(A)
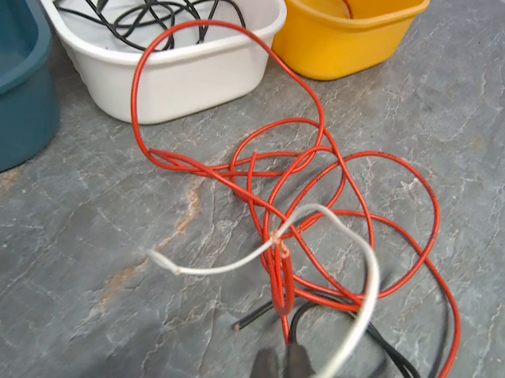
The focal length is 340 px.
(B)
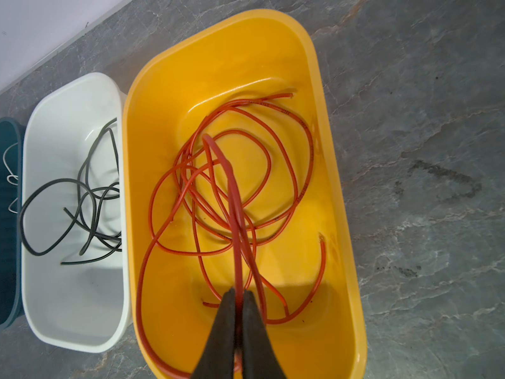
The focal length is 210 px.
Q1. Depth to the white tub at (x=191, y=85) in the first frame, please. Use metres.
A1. 0.240 m

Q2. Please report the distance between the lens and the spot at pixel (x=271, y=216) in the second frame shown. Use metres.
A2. 0.197 m

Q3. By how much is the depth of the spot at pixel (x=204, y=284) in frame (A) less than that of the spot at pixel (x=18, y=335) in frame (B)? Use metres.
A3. 0.125 m

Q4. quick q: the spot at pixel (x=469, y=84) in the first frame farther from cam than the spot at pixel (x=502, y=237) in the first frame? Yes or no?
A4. Yes

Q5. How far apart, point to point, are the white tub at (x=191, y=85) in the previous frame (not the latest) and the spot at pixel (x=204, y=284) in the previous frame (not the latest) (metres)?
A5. 0.125 m

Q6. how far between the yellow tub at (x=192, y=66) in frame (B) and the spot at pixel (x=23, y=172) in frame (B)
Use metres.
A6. 0.236 m

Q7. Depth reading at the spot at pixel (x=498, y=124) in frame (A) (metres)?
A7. 0.326 m

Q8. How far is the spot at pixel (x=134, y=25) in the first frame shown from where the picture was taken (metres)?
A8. 0.311 m

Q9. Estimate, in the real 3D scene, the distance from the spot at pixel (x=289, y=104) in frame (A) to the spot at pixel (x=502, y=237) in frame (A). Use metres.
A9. 0.193 m

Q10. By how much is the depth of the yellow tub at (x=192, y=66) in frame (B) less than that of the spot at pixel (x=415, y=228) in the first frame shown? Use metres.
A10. 0.063 m

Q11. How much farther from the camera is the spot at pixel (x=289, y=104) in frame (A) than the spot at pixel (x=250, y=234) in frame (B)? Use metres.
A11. 0.097 m

